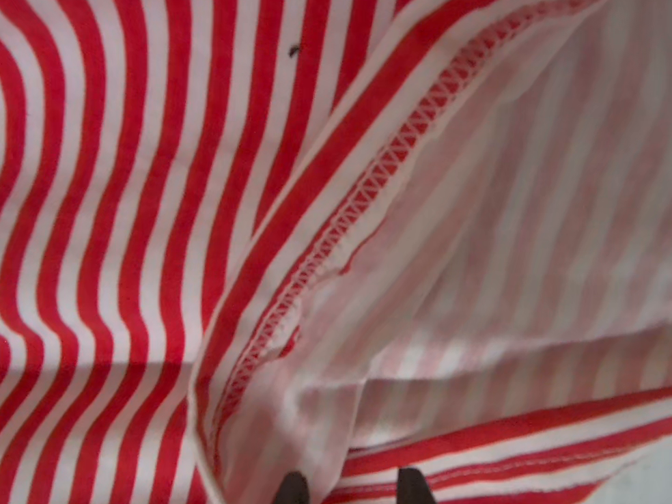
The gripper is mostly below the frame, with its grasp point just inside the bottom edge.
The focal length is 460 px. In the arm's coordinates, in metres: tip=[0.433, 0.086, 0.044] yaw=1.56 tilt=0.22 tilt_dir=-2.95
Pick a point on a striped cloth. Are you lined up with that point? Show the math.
Striped cloth: at (205, 165)
Spot straight below the gripper: (348, 419)
Error right in the picture ≈ -0.036 m
Error up in the picture ≈ 0.061 m
Picture right, in the arm's axes = (cos(yaw), sin(yaw)) = (cos(1.56), sin(1.56)) = (0.011, 1.000)
Picture up, in the arm's axes = (-sin(yaw), cos(yaw)) = (-1.000, 0.011)
Move = error right × picture right + error up × picture up = -0.036 × (0.011, 1.000) + 0.061 × (-1.000, 0.011) = (-0.061, -0.035) m
Target = tip + move = (0.433, 0.086) + (-0.061, -0.035) = (0.372, 0.051) m
Length of the move = √((-0.061)² + (-0.035)²) = 0.070 m
Lined up (within 0.02 m)? 0.070 ≥ 0.02, so no
